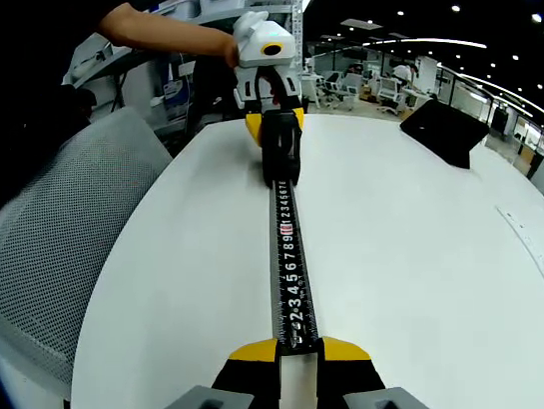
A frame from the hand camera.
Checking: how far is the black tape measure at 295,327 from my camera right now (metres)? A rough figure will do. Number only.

0.12

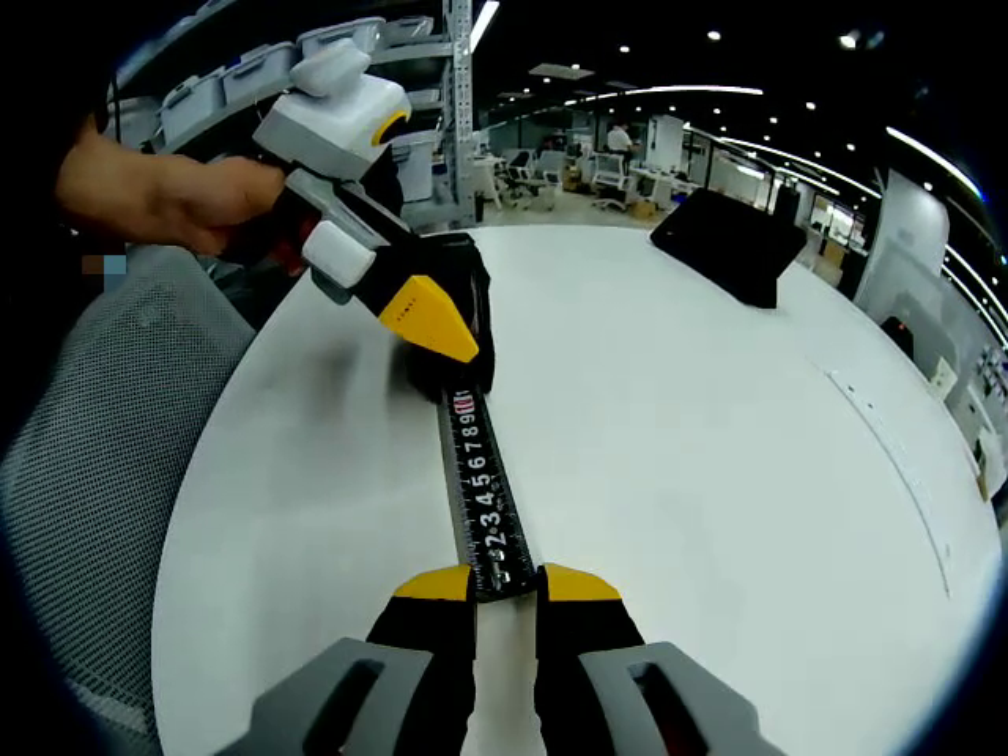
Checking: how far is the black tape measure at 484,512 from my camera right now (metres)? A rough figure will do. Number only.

0.13

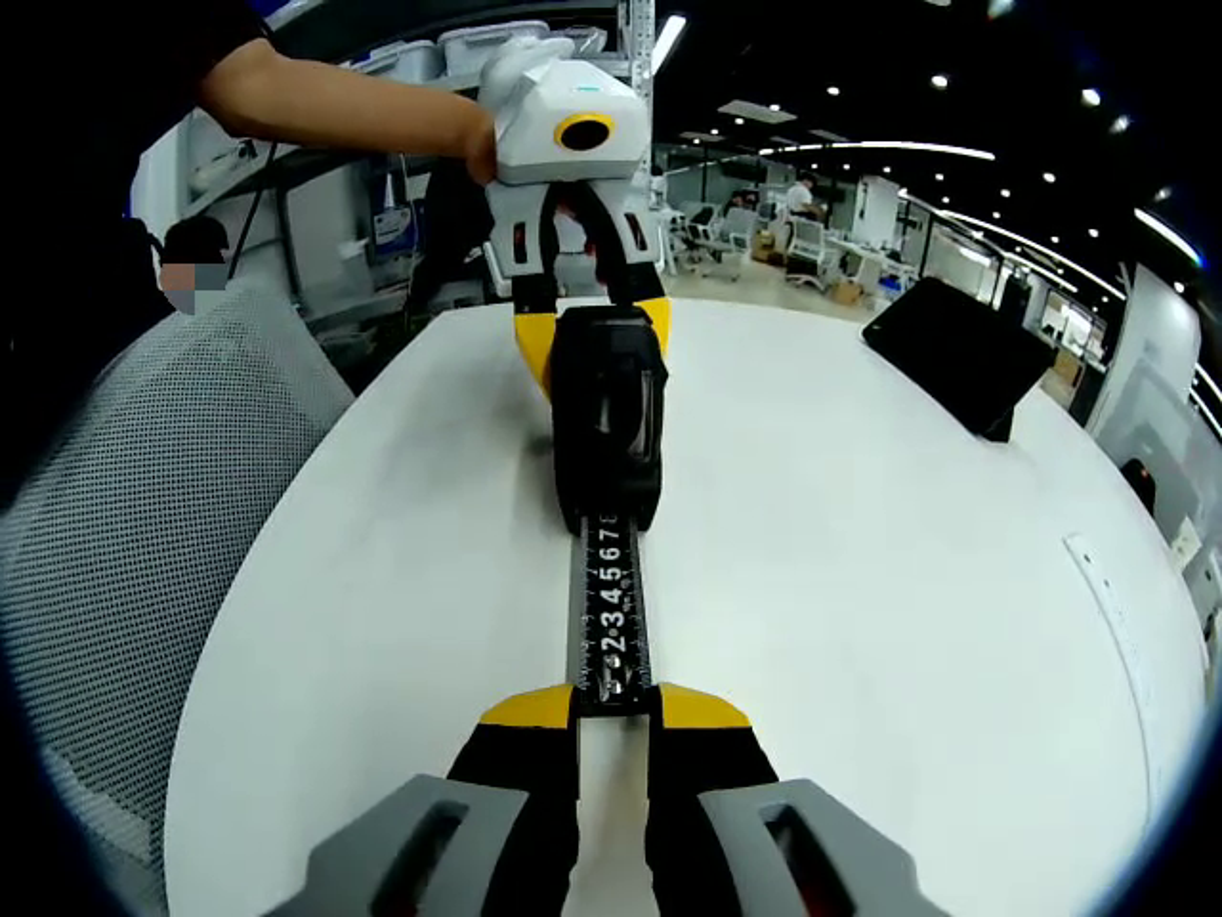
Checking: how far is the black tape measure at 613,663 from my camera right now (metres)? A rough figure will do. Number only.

0.12

